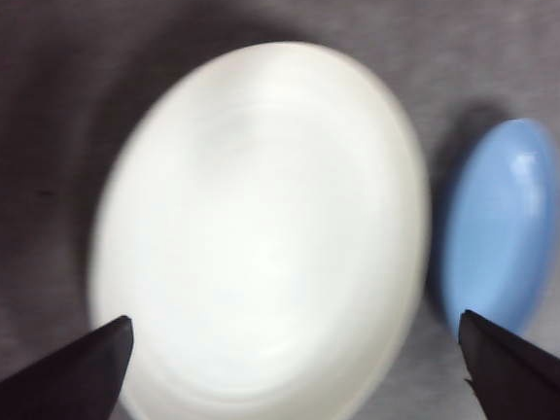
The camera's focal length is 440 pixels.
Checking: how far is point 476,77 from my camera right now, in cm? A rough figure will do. It's roughly 35 cm from the lens.
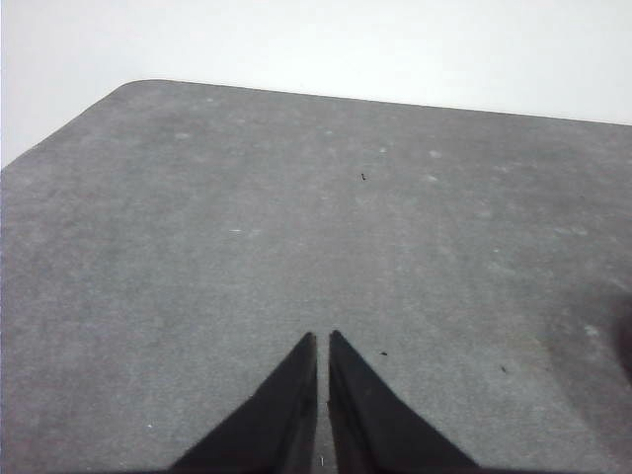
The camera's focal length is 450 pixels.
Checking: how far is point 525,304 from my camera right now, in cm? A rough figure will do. It's roughly 32 cm from the lens.
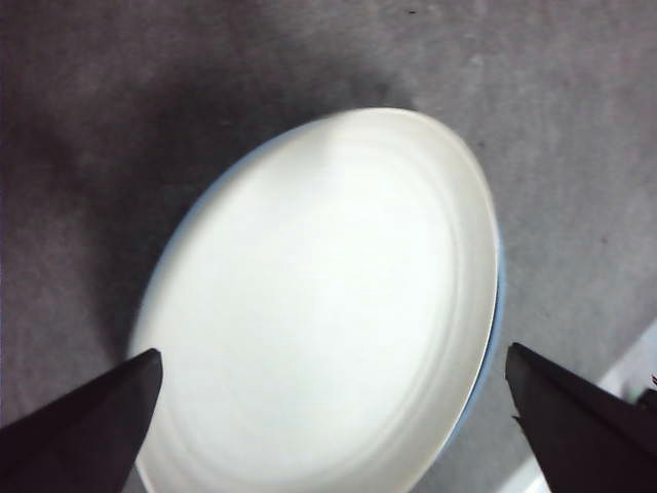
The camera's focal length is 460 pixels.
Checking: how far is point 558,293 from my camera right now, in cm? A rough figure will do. It's roughly 35 cm from the lens.
